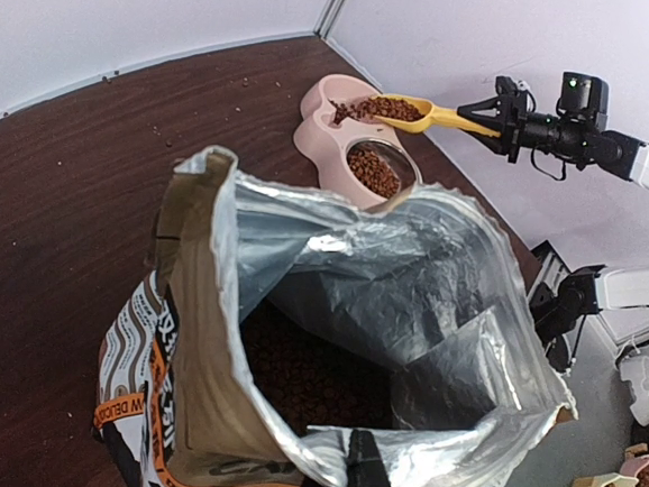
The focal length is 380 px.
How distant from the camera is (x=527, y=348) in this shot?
14.4 centimetres

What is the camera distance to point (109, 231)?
388 millimetres

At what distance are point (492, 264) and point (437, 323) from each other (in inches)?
1.72

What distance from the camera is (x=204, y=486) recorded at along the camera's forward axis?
0.348 ft

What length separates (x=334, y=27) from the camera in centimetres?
80.2

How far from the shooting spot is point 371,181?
0.54m

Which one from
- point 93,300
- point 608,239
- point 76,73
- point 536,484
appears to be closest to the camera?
point 93,300

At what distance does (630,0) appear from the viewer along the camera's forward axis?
0.38m

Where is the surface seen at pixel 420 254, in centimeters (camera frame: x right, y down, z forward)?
(4.8, 0.5, 18.3)

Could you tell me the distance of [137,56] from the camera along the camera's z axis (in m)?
0.54

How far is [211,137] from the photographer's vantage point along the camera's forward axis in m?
0.51

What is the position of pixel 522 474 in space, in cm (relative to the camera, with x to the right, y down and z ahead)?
(27.7, 32.5, 41.4)

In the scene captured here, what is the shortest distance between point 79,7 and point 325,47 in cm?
52.3

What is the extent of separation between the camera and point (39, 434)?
0.840ft

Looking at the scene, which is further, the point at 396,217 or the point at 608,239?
the point at 608,239

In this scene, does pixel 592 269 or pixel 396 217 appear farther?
pixel 592 269

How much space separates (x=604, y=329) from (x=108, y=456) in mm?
886

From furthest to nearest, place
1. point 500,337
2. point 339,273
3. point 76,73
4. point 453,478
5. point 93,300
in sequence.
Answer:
point 76,73, point 93,300, point 339,273, point 500,337, point 453,478

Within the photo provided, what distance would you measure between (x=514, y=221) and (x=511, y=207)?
0.113 feet

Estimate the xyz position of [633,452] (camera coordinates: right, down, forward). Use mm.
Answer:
(595, 404, 480)

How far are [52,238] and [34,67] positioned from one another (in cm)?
27.7

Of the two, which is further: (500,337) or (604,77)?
(604,77)

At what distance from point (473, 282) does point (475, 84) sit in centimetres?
63.1
